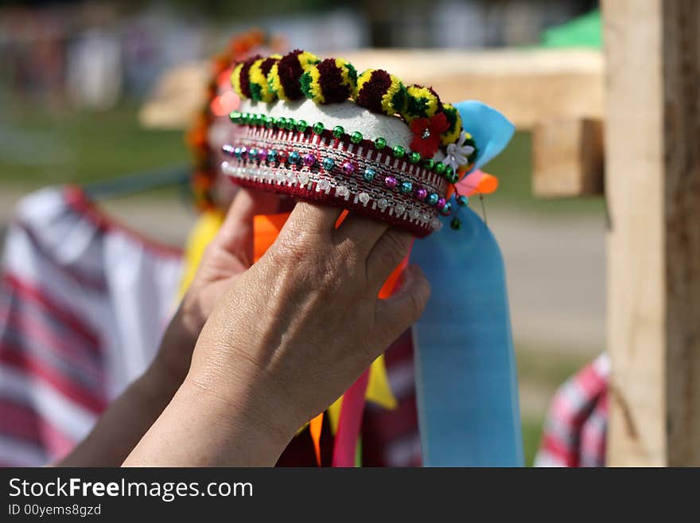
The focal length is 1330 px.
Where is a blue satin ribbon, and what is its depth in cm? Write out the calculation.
Position in the image: (468, 334)
Edge pixels: (465, 465), (472, 102)
Size in pixels = √((472 - 465)² + (465 - 102)²) = 363 px
Real size ≈ 32.5 cm
Depth = focal length · real size / size in pixels = 1330 · 32.5 / 363 = 119.1 cm
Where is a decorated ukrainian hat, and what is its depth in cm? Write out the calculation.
Position in the image: (414, 197)
Edge pixels: (309, 53), (515, 464)
Size in pixels = √((515 - 309)² + (464 - 53)²) = 460 px
Real size ≈ 37.2 cm
Depth = focal length · real size / size in pixels = 1330 · 37.2 / 460 = 107.6 cm
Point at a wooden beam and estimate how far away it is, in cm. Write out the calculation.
Position in the image: (503, 80)
Edge pixels: (338, 53), (603, 91)
Size in pixels = √((603 - 338)² + (91 - 53)²) = 268 px
Real size ≈ 30.1 cm
Depth = focal length · real size / size in pixels = 1330 · 30.1 / 268 = 149.4 cm
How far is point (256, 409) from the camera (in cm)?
97.5
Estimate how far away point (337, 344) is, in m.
1.007
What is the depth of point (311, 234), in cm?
99.1
